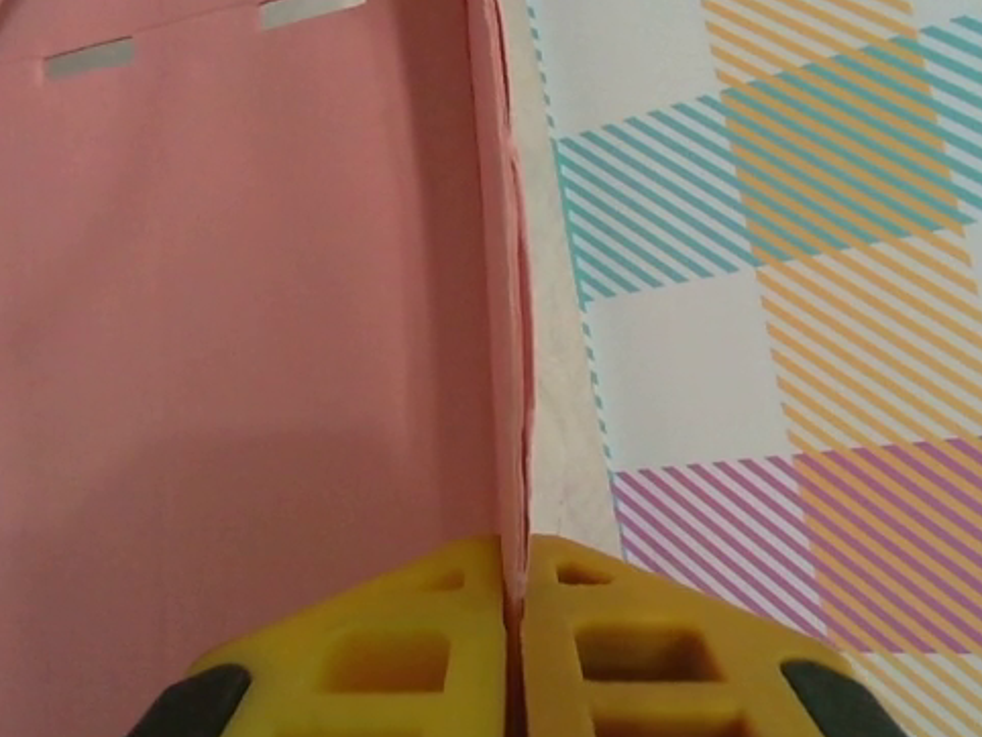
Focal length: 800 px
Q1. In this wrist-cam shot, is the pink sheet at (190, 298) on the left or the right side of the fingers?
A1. left

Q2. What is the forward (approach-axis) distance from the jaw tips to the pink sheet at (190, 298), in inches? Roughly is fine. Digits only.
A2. 3

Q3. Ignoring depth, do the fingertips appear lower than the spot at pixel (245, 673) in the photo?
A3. no

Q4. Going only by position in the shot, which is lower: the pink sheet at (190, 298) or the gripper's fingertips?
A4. the gripper's fingertips

